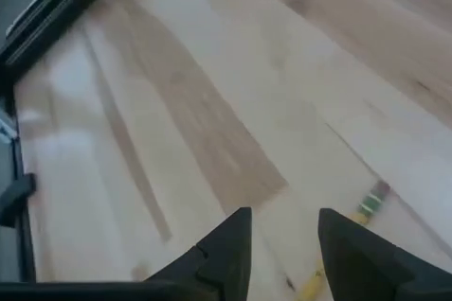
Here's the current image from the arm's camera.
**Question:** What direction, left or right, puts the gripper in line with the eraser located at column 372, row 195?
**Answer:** The eraser located at column 372, row 195 is positioned to the gripper's right.

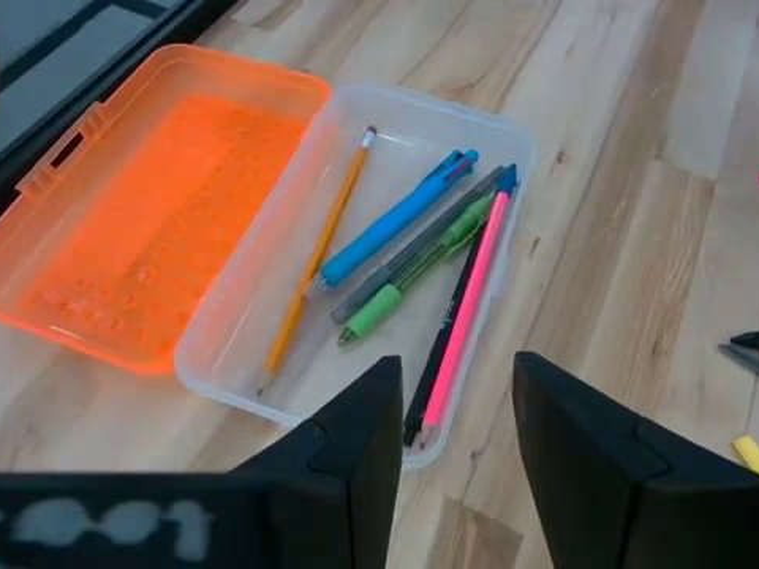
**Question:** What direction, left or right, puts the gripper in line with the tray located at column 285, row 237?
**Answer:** The tray located at column 285, row 237 is positioned to the gripper's left.

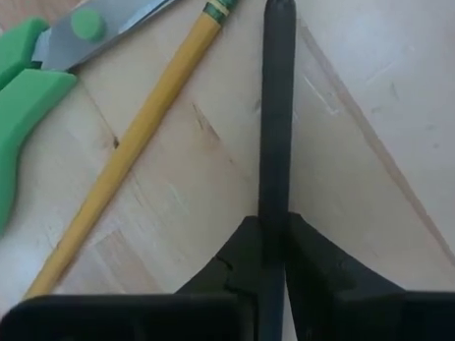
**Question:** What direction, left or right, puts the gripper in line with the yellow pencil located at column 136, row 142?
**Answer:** The yellow pencil located at column 136, row 142 is positioned to the gripper's left.

